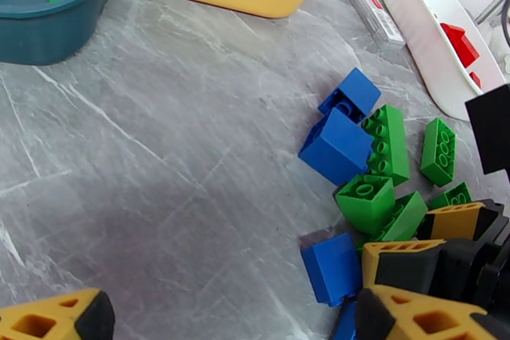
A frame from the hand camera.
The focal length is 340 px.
**Question:** Is the gripper located left or right of the small green square lego near (407,216) in the camera view? Answer in JSON.
**Answer:** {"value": "left"}

**Question:** Down or up in the picture: which way must the green brick near (389,158) go to end up at the small green square lego near (407,216)? Answer in JSON.
**Answer:** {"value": "down"}

**Question:** Spatially speaking, is the gripper on the right-hand side of the green brick near (389,158)? Answer in JSON.
**Answer:** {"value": false}

